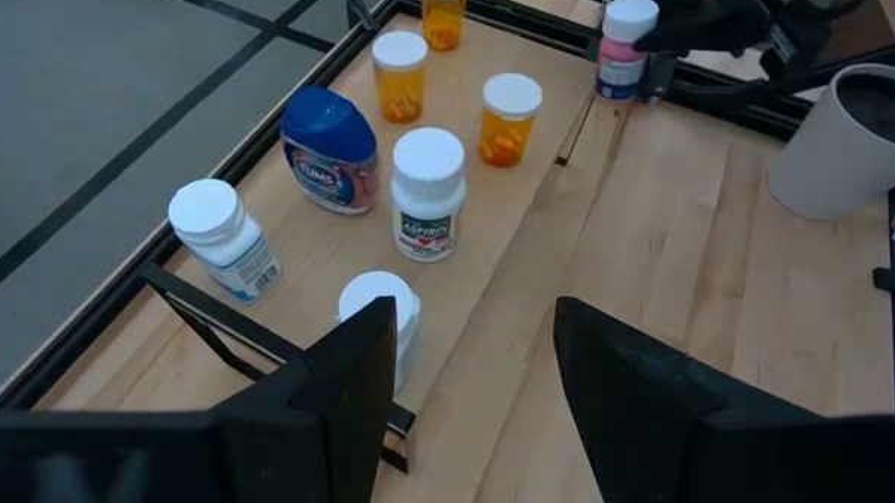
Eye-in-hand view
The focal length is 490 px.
What tool-frame translation puts the tip on the pinkish bottle at (x=632, y=9)? Give it in millimeters. Use a full sentence.
=> Measured from the fingertips in the gripper frame, the pinkish bottle at (x=632, y=9) lies 136 mm right, 95 mm up and 304 mm forward.
The white bottle at (x=214, y=226) — how far ahead of the fingertips along the approach axis? Give it in millimeters. Use a full sentence.
=> In the gripper's forward direction, the gap from the tips to the white bottle at (x=214, y=226) measures 162 mm.
Say whether the arm needs to shift left or right to align with the white bottle at (x=214, y=226). Use a full sentence.
=> Relative to the end effector, the white bottle at (x=214, y=226) falls on the left.
